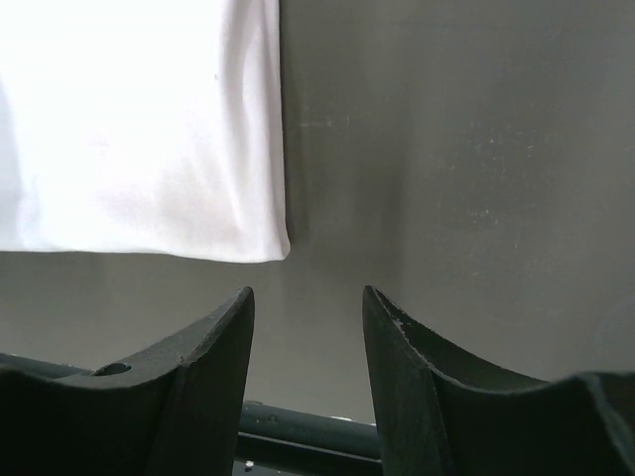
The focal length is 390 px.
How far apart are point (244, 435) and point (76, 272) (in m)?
0.13

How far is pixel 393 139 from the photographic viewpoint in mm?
154

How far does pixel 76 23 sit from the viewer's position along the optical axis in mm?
161

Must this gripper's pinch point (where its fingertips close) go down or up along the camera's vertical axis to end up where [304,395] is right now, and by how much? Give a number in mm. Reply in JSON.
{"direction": "down", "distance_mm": 59}

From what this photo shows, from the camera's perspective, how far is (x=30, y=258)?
0.21 meters

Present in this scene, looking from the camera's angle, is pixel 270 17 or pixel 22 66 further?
pixel 22 66

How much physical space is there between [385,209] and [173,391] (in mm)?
120

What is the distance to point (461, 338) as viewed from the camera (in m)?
0.17

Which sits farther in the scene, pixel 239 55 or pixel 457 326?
pixel 457 326

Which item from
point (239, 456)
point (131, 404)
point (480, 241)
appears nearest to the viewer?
point (131, 404)

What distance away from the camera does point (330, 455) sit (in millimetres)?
212

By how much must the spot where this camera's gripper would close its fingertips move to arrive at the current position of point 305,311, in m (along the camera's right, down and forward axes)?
(-0.002, 0.013, 0.036)

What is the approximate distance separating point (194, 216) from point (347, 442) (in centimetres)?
14.4

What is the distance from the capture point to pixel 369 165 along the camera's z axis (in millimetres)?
159

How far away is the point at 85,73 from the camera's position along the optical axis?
166 mm

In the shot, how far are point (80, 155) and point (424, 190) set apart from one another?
0.507ft

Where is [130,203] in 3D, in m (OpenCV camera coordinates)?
(-0.086, -0.017, 0.178)

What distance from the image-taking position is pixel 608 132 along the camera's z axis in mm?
139

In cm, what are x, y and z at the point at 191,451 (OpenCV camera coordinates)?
(-2.3, 3.9, 7.2)

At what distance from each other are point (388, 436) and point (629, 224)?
0.12m

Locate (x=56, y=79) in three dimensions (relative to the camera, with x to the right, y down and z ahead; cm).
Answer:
(-11.6, -7.2, 17.0)

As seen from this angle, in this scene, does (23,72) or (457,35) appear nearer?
(457,35)

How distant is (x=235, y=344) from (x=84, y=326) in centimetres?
15.2

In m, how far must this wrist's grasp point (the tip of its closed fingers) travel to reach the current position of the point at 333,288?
0.03

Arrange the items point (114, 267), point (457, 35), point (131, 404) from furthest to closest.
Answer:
point (114, 267)
point (457, 35)
point (131, 404)

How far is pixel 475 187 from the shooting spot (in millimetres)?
154

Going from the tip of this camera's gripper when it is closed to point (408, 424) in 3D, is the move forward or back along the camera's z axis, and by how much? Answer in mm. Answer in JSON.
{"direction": "back", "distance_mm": 69}
